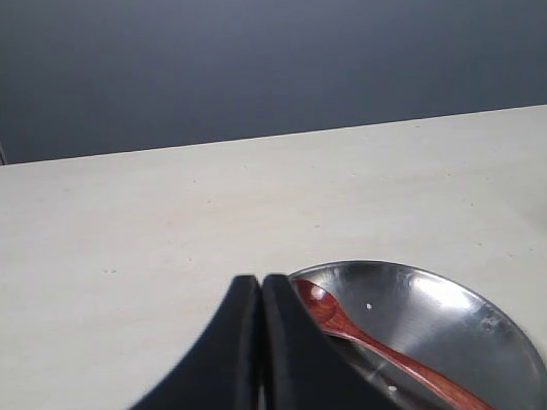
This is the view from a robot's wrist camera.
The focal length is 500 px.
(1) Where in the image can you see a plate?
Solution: (483, 335)
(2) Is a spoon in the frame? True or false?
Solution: true
